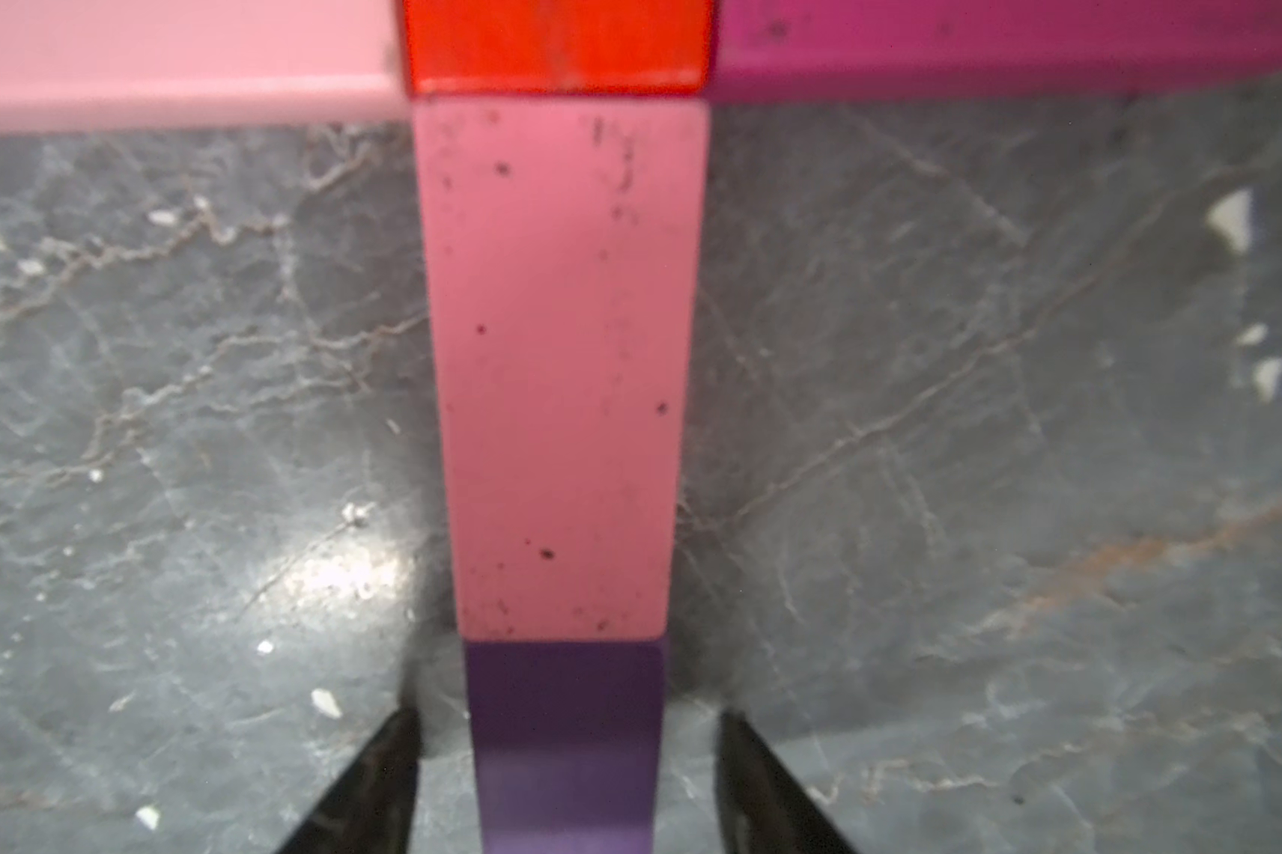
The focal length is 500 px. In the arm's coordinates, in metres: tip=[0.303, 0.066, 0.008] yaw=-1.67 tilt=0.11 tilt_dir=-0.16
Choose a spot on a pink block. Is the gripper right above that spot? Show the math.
Pink block: pixel (562, 188)
Where the gripper would land: (576, 737)
Error right in the picture ≈ -0.003 m
Error up in the picture ≈ 0.086 m
Picture right, in the arm's axes = (cos(yaw), sin(yaw)) = (cos(-1.67), sin(-1.67)) = (-0.099, -0.995)
Picture up, in the arm's axes = (-sin(yaw), cos(yaw)) = (0.995, -0.099)
Move = error right * picture right + error up * picture up = -0.003 * (-0.099, -0.995) + 0.086 * (0.995, -0.099) = (0.086, -0.006) m
New position = tip + move = (0.303, 0.066) + (0.086, -0.006) = (0.389, 0.060) m
Distance to move = sqrt(0.086^2 + (-0.006)^2) = 0.086 m
Lined up (within 0.02 m)? 0.086 >= 0.02, so no
